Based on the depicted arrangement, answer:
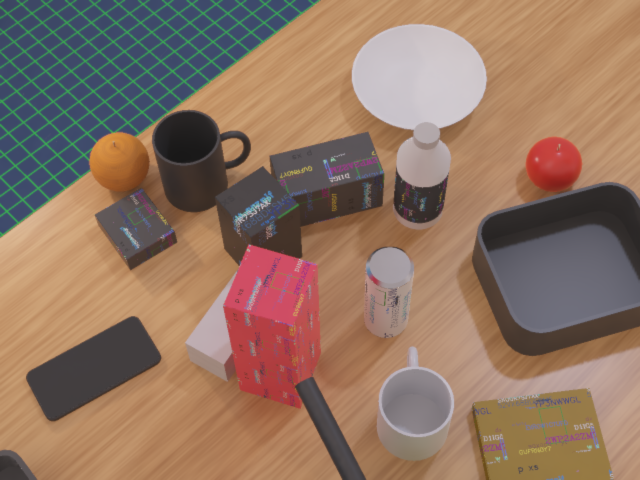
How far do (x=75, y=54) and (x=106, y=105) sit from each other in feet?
0.578

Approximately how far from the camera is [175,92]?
2.530 m

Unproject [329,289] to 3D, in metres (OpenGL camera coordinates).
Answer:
(0.012, -0.060, -1.335)

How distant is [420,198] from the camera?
1313 millimetres

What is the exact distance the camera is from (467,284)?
1335 mm

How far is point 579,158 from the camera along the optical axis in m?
1.363

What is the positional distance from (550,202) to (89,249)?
57.3cm

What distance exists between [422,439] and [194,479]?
26.0cm

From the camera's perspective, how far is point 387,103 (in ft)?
4.827

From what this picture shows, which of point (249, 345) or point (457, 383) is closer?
point (249, 345)

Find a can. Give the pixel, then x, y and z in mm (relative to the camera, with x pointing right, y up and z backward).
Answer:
(388, 291), at (75, -56, -1193)

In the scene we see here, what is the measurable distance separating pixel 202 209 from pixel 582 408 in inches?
20.68

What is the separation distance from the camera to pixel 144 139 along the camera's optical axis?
4.767 ft

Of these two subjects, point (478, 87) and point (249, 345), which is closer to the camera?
point (249, 345)

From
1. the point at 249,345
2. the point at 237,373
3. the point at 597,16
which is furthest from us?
the point at 597,16

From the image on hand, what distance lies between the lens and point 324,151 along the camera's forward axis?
4.419 feet

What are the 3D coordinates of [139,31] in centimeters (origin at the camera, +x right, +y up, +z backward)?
(-43.4, 50.1, -262.5)

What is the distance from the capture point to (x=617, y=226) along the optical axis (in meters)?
1.370

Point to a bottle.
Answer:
[421,178]
